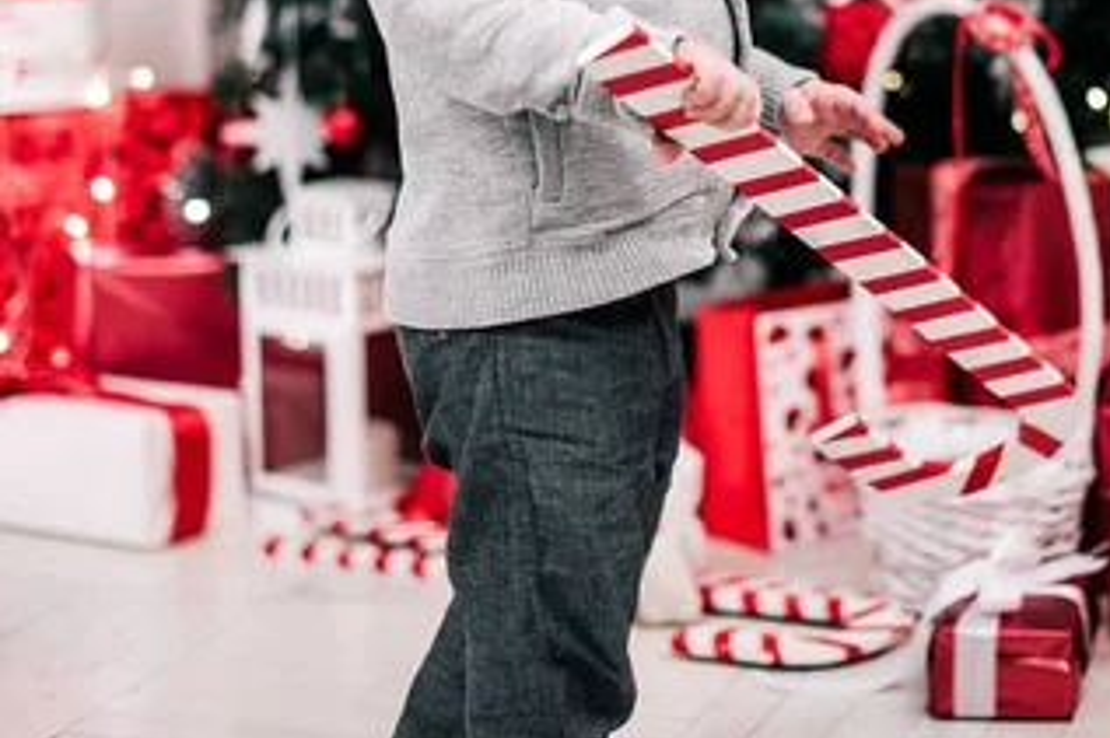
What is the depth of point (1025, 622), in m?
2.293
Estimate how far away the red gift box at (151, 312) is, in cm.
333.2
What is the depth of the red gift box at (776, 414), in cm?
290.0
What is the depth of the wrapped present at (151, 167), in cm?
350.2
